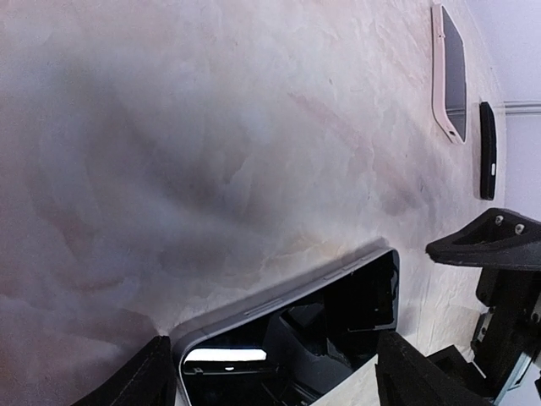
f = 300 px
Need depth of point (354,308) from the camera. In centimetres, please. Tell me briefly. In camera coordinates, point (354,308) has a depth of 16.1 centimetres.
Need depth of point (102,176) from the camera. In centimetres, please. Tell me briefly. In camera coordinates, point (102,176) has a depth of 8.1 centimetres.
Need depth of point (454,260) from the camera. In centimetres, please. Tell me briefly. In camera coordinates, point (454,260) has a depth of 13.8 centimetres.
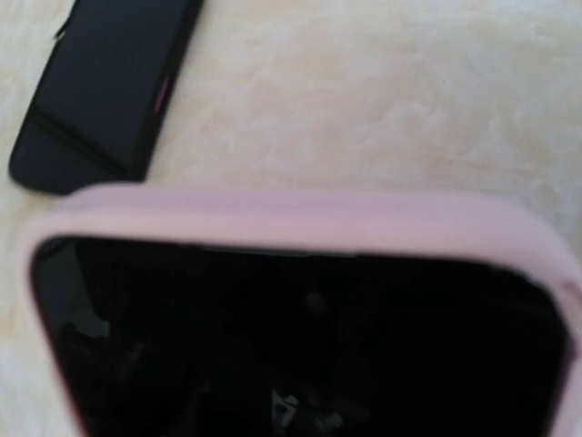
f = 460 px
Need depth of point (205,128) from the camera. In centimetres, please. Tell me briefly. In camera coordinates, point (205,128) has a depth of 20.3 centimetres.
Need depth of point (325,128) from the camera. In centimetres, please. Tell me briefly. In camera coordinates, point (325,128) has a depth of 19.3 centimetres.
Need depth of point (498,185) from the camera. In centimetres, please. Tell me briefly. In camera coordinates, point (498,185) has a depth of 17.2 centimetres.
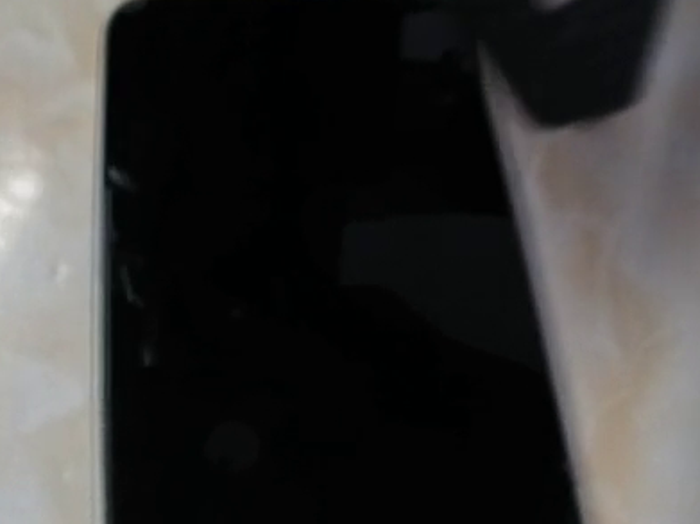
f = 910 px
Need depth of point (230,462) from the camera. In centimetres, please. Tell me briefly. In camera coordinates, point (230,462) has a depth of 13.3 centimetres.
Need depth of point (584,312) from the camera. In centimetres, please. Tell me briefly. In camera coordinates, point (584,312) has a depth of 15.8 centimetres.
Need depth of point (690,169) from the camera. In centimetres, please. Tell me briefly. In camera coordinates, point (690,169) has a depth of 17.6 centimetres.
